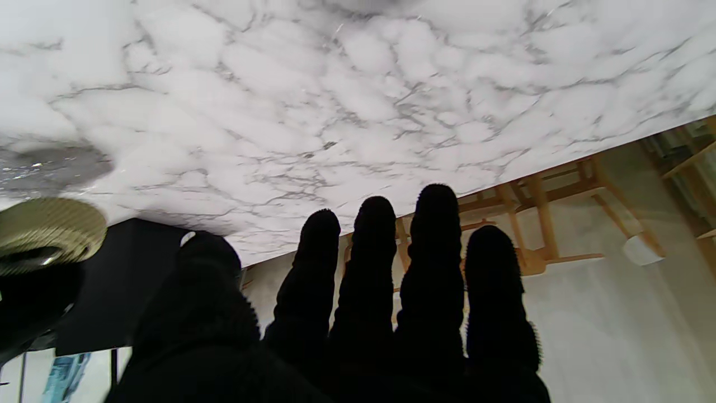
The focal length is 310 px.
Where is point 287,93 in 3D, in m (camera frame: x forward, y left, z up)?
(0.206, 0.043, 0.082)

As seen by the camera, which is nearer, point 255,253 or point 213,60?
point 213,60

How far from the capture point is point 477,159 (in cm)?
35.7

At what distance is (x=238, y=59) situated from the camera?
0.568ft

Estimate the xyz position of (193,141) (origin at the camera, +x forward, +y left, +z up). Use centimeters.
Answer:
(23.9, 12.4, 5.7)

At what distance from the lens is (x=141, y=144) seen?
0.23 m

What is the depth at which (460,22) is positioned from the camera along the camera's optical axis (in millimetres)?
172

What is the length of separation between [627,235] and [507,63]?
506 millimetres

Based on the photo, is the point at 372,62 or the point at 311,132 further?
the point at 311,132

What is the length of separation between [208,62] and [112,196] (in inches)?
8.66

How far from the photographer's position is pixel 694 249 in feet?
1.59

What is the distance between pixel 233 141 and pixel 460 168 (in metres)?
0.26

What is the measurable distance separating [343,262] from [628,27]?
630 mm

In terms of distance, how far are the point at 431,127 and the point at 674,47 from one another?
7.05 inches

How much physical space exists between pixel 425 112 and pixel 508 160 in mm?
178

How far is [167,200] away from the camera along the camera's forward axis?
0.33m

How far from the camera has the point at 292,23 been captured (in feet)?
0.52

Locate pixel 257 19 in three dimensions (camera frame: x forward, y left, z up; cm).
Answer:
(15.2, 4.7, 9.7)

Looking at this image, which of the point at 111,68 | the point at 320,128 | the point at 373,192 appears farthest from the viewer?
the point at 373,192

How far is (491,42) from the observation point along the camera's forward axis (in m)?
0.19

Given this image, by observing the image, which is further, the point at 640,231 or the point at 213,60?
the point at 640,231

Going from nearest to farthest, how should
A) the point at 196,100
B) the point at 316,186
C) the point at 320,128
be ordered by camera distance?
1. the point at 196,100
2. the point at 320,128
3. the point at 316,186

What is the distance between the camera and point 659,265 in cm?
49.4
